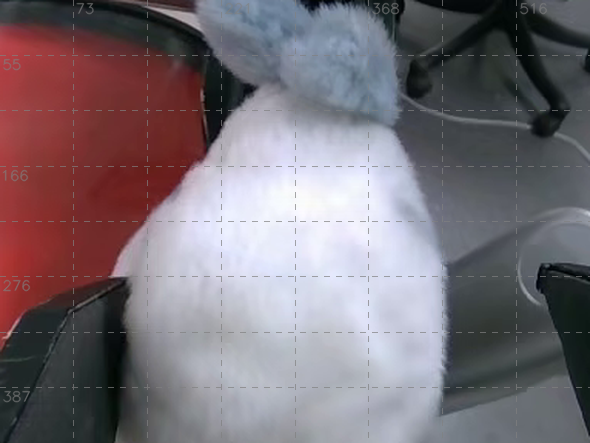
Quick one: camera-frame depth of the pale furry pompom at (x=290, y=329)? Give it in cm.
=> The range from the camera to the pale furry pompom at (x=290, y=329) is 7.6cm.
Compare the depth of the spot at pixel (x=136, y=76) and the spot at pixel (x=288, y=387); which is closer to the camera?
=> The nearer to the camera, of the spot at pixel (x=136, y=76) and the spot at pixel (x=288, y=387), is the spot at pixel (x=288, y=387).
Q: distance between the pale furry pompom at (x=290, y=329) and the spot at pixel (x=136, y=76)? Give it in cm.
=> From the pale furry pompom at (x=290, y=329) to the spot at pixel (x=136, y=76) it is 13.3cm.
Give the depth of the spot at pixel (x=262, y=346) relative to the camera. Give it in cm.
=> The camera is separated from the spot at pixel (x=262, y=346) by 7.7cm.
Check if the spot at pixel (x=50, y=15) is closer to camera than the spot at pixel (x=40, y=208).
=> nope
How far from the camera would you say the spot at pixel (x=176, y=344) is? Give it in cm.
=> From the look of it, the spot at pixel (x=176, y=344) is 8.1cm from the camera.
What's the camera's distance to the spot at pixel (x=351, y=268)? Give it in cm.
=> The camera is separated from the spot at pixel (x=351, y=268) by 7.8cm.
